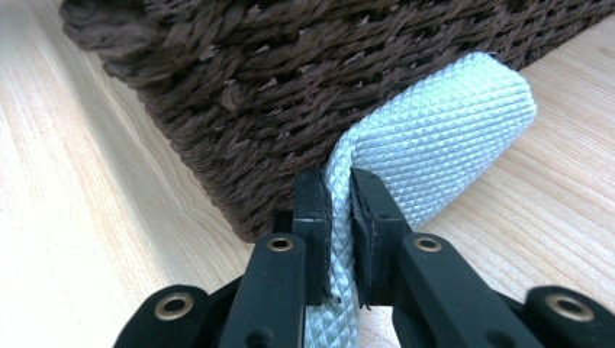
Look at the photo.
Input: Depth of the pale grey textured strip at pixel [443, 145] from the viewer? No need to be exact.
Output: 4 inches from the camera.
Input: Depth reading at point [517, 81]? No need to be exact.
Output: Depth: 4 inches.
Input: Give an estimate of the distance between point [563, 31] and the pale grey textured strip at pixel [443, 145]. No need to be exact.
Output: 6 inches
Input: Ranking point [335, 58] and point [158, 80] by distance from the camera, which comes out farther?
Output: point [335, 58]
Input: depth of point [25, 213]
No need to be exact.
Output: Depth: 6 inches.
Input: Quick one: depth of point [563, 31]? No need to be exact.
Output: Approximately 7 inches.
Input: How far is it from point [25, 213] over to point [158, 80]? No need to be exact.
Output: Straight line: 6 inches.
